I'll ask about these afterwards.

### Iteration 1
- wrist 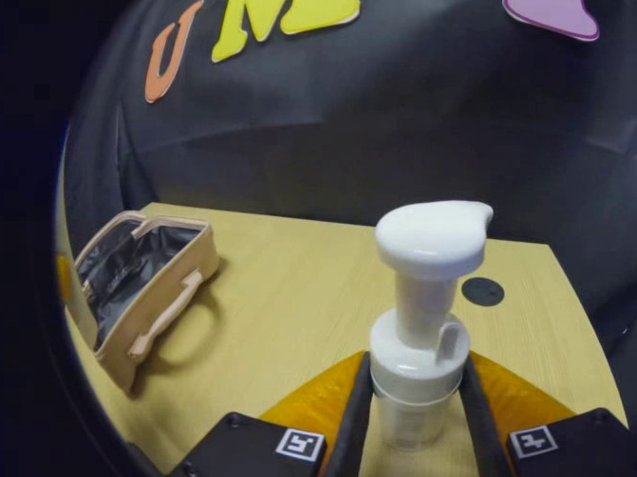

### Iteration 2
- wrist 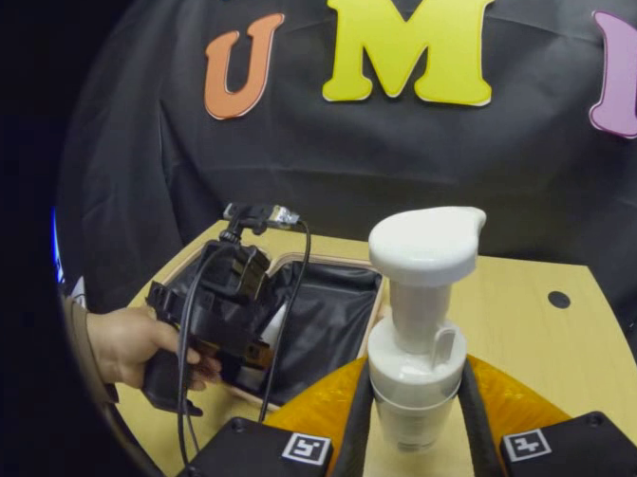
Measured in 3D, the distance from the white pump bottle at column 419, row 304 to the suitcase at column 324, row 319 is 43 centimeters.
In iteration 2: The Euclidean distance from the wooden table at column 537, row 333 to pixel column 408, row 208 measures 42 centimeters.
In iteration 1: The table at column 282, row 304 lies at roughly 37 centimeters from the camera.
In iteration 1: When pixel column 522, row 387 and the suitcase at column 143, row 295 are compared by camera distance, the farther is the suitcase at column 143, row 295.
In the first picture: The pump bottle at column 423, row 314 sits 9 centimeters from the camera.
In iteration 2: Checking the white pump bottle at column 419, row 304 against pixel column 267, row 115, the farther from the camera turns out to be pixel column 267, row 115.
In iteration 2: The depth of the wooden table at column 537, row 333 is 42 centimeters.
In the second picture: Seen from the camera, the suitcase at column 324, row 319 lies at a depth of 51 centimeters.
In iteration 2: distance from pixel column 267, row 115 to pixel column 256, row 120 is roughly 4 centimeters
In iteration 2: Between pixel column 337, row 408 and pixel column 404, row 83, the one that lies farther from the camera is pixel column 404, row 83.
